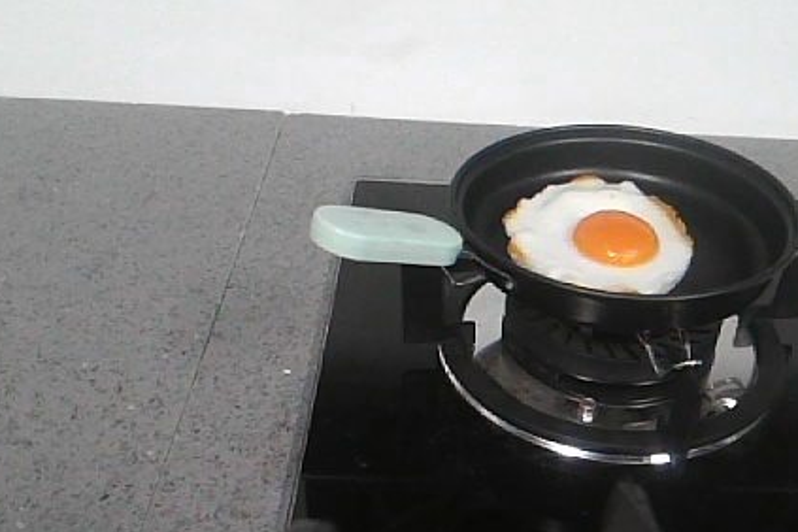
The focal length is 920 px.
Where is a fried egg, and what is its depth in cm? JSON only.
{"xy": [589, 231], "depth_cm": 43.5}
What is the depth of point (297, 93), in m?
0.68
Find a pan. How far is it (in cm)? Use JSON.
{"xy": [740, 212], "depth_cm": 46.2}
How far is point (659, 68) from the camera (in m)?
0.67
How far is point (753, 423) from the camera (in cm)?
44.0
